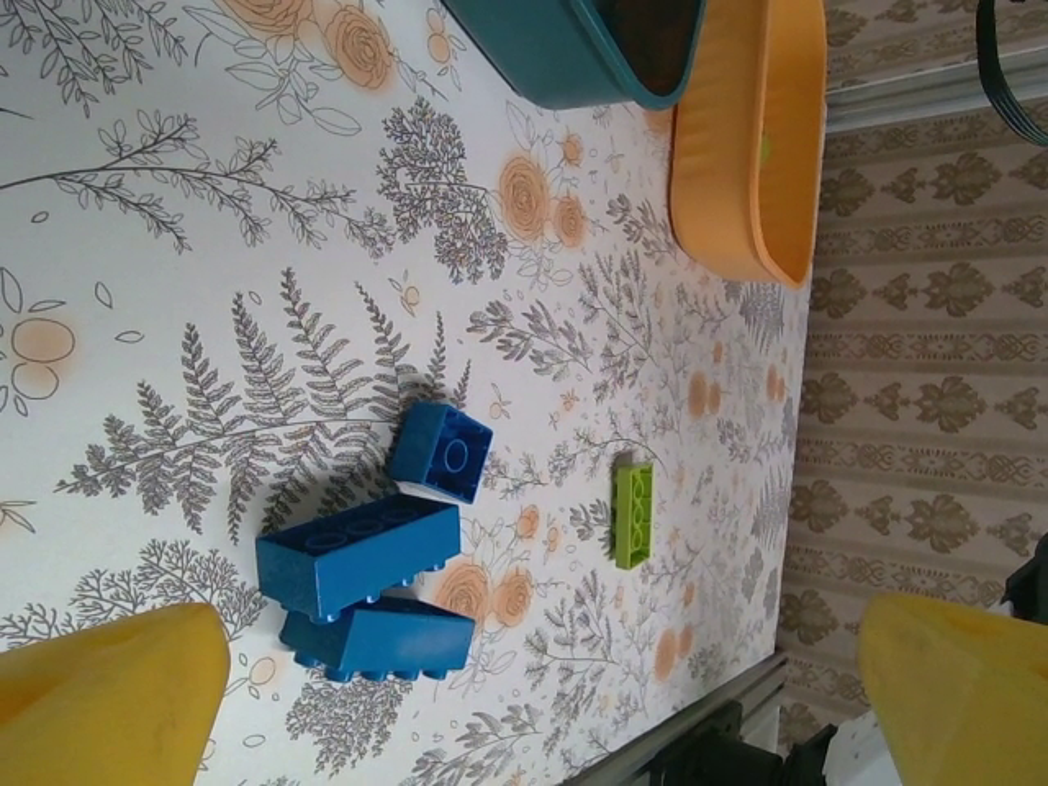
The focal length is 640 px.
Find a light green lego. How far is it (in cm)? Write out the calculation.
Location: (631, 506)
Opposite edges: (630, 569), (633, 467)
Apparent size = √((633 − 630)² + (569 − 467)²) = 102 px
Physical size ≈ 6.4 cm
Distance from the camera = focal length × physical size ÷ apparent size = 640 × 6.4 ÷ 102 = 40.2 cm
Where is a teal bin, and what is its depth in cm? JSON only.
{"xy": [565, 53], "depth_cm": 25.1}
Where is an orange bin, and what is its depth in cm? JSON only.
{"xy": [750, 110], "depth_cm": 39.9}
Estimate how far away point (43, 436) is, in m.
0.156
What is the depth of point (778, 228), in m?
0.532
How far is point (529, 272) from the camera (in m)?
0.318
